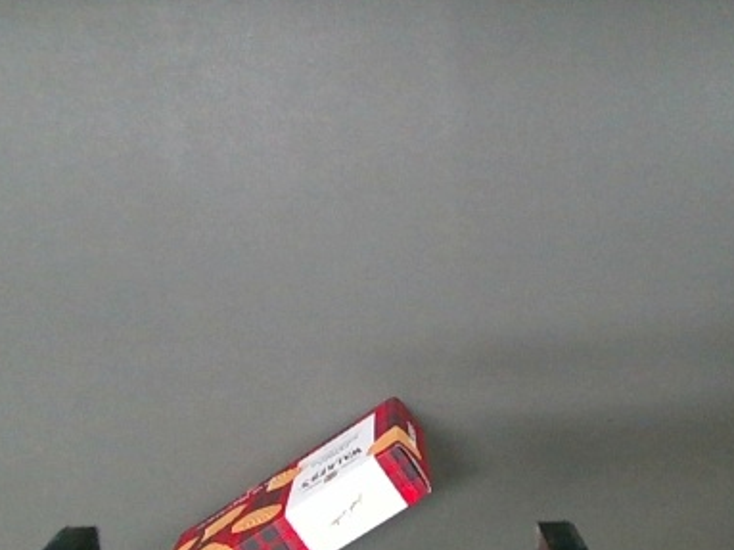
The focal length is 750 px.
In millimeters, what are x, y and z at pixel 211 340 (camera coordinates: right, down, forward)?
(-116, 49, 557)

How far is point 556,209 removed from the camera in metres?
0.539

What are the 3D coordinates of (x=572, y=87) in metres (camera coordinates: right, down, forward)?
(0.145, -0.132, 0.527)

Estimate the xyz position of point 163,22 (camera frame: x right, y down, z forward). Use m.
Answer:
(-0.144, -0.179, 0.528)

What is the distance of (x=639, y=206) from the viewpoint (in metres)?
0.537

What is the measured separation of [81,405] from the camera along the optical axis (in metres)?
0.567

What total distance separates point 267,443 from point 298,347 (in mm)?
82

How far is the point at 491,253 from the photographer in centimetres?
54.4

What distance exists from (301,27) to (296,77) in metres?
0.034

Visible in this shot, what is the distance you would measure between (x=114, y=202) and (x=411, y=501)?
11.86 inches

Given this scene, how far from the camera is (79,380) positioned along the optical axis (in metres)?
0.564

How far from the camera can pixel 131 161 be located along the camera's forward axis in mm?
542

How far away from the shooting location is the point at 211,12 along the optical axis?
1.727 ft

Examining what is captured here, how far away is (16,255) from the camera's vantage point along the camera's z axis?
0.553 meters

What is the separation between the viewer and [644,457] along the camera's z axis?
56.2 centimetres

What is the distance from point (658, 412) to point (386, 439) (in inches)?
8.42

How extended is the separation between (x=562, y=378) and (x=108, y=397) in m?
0.345

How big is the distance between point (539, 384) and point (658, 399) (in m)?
0.090
